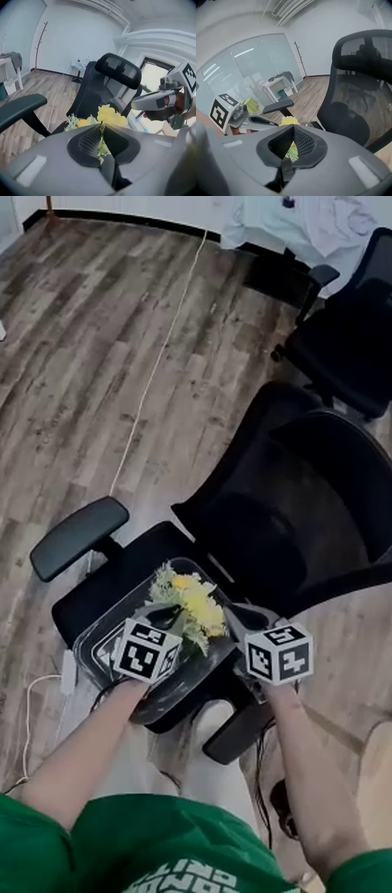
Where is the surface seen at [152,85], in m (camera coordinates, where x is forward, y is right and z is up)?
(1.213, 1.503, 0.338)

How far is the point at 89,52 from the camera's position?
1.758m

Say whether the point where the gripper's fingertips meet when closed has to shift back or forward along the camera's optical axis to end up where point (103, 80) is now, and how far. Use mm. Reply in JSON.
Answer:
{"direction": "forward", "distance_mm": 319}

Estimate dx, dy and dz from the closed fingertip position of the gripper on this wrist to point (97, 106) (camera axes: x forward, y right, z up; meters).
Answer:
(0.329, -0.018, -0.019)

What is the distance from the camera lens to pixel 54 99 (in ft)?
3.450

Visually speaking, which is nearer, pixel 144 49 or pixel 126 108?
pixel 126 108

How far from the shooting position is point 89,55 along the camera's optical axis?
183.3 centimetres

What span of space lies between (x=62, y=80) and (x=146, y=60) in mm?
2825

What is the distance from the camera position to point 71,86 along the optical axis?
1.729 m

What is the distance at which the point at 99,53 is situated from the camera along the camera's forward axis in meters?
1.856

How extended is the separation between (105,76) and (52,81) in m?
1.834

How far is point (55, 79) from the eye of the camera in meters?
1.627

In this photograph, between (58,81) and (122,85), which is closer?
(122,85)

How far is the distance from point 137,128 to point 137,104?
1.591 meters

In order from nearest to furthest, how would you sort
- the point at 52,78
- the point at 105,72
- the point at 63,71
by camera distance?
the point at 105,72
the point at 52,78
the point at 63,71

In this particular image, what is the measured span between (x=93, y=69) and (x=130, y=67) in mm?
277

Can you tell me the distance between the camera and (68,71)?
1.564 m

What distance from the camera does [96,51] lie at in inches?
70.43

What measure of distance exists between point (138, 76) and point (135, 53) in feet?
6.054

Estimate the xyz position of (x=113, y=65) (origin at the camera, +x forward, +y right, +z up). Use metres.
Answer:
(0.375, 0.108, 0.234)

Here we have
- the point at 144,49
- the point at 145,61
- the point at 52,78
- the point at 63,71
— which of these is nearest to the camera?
the point at 144,49

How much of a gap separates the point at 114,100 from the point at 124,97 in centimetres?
8.7

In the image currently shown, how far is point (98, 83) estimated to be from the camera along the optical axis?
0.432 m

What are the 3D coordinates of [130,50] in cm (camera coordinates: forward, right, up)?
(152.9, 115.1, 172.1)

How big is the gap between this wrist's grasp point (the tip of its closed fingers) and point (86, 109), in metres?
0.340

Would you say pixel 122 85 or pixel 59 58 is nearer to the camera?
pixel 122 85

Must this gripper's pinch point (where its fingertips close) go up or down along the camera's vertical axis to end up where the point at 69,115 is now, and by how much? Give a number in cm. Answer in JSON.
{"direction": "down", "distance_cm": 10.1}
